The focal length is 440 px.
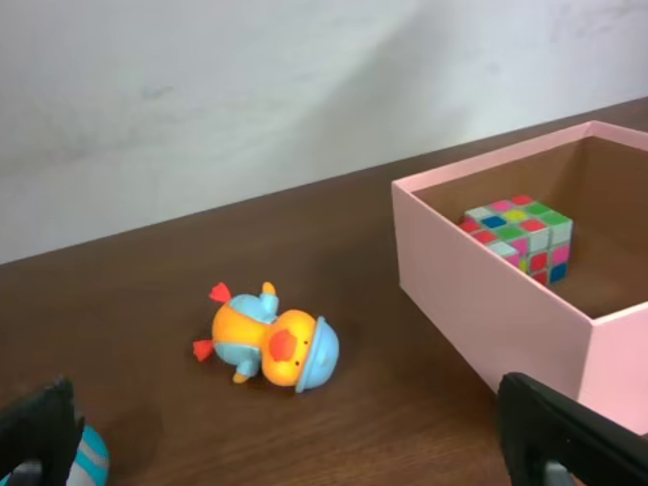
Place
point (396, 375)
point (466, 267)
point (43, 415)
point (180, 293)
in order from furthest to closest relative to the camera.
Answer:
1. point (180, 293)
2. point (396, 375)
3. point (466, 267)
4. point (43, 415)

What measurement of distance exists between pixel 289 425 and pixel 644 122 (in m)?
0.64

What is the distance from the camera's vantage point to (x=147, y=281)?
473mm

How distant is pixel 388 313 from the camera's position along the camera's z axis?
1.212ft

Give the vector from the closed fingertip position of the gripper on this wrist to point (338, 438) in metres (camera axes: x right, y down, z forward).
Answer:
(0.017, 0.089, 0.181)

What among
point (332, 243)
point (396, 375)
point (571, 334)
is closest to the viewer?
point (571, 334)

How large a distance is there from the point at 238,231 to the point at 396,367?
293 mm

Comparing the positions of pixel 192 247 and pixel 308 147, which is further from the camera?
pixel 308 147

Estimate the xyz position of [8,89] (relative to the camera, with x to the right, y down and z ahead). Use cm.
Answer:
(-36.9, -17.9, 48.3)

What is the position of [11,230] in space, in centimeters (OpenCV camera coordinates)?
(-41.9, -1.7, 55.4)

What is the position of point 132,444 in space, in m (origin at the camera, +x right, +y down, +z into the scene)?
(-0.132, 0.140, 0.292)

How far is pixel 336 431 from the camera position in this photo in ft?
0.92

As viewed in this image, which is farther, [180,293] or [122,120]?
[122,120]

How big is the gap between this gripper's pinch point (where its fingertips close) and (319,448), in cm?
19.9

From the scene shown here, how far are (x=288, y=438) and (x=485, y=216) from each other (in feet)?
0.74

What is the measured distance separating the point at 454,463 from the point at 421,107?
0.49m

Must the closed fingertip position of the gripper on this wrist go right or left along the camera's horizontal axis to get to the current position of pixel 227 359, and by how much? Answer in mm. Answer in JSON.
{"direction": "left", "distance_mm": 63}

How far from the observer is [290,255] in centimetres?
47.1

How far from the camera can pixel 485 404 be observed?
0.929 ft

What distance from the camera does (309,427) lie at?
0.935 ft

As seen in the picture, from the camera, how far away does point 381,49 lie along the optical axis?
22.58 inches

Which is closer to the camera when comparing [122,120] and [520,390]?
[520,390]

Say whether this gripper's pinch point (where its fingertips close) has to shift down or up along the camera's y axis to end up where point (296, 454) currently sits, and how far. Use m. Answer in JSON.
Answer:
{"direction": "down", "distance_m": 0.097}

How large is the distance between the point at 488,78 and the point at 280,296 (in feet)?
1.47

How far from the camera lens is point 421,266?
34.7cm

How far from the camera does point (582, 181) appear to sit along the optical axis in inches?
15.71

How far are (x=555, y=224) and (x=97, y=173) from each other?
51.9cm
